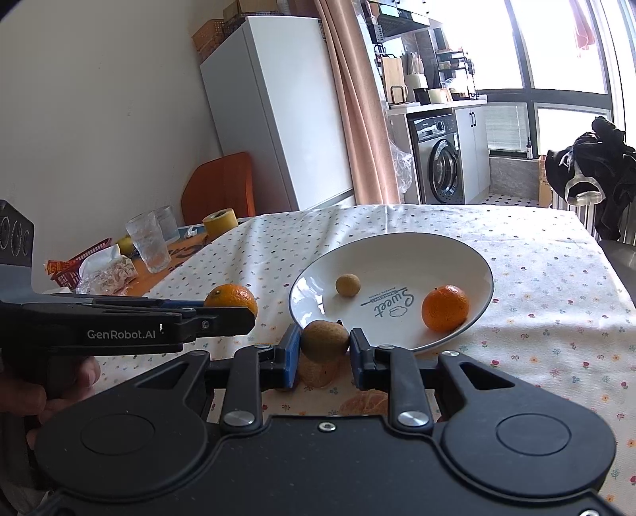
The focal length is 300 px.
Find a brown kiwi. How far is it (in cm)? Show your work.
Position in the image: (323, 339)
Opposite edges: (324, 320), (324, 362)
Apparent span = 362 - 320 = 42 px
Physical span ≈ 1.9 cm
Distance = focal length * physical span / apparent span = 300 * 1.9 / 42 = 13.6 cm
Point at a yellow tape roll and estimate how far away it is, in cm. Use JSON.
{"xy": [219, 222], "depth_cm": 65.9}
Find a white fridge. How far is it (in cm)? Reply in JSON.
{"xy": [268, 79], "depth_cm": 96.3}
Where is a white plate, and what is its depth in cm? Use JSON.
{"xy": [398, 267], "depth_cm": 35.7}
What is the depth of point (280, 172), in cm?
115.1
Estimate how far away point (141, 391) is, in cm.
5.9
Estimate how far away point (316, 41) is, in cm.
104.8
